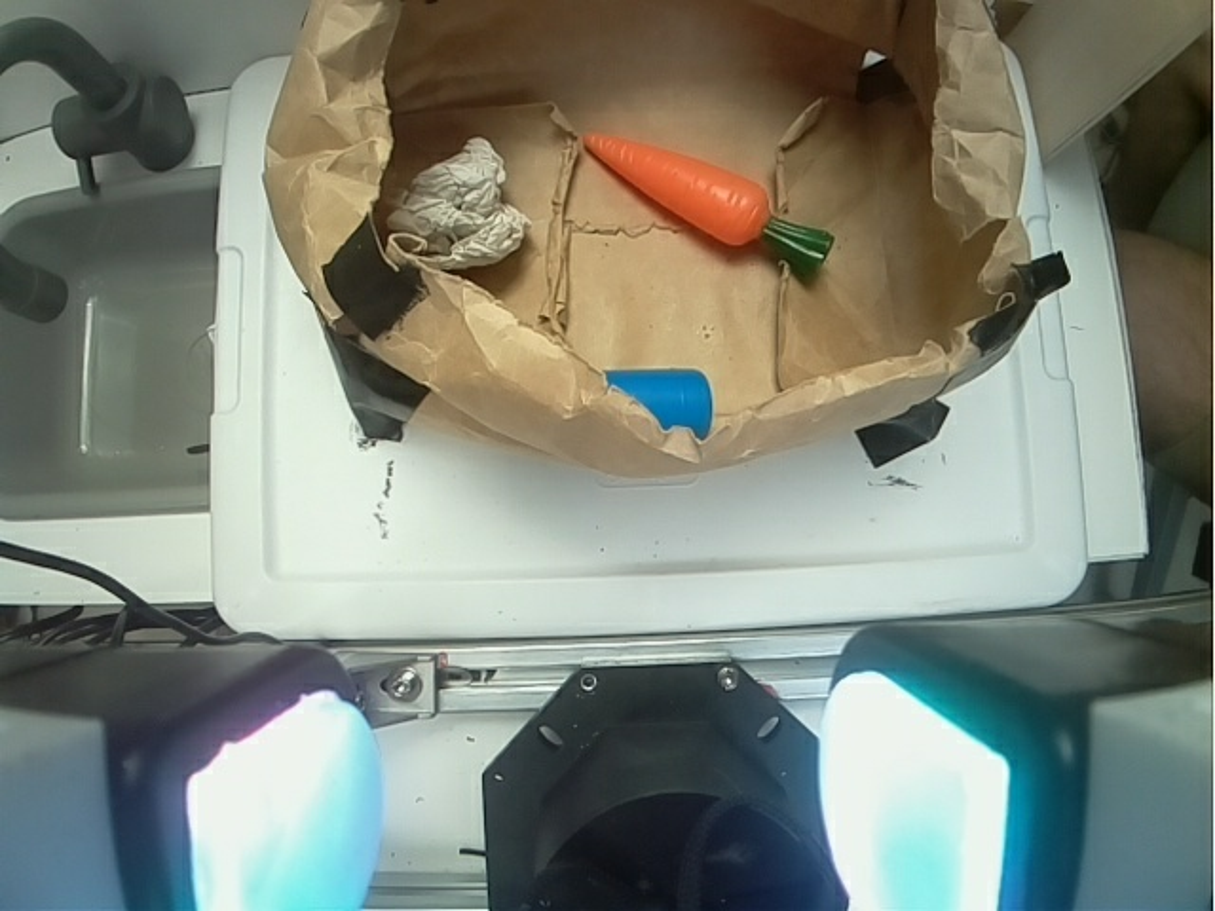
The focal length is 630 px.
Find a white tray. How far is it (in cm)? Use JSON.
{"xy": [667, 539], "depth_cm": 28.2}
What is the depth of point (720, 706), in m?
0.259
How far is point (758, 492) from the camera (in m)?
0.284
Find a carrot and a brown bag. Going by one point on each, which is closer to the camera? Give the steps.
Carrot: pixel (691, 188), depth ≈ 27.9 cm
Brown bag: pixel (570, 409), depth ≈ 16.8 cm
Compare the depths: 16.8 < 27.9
Closer to the camera: brown bag
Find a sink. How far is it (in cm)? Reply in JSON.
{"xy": [114, 380], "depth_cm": 33.0}
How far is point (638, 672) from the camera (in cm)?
26.4
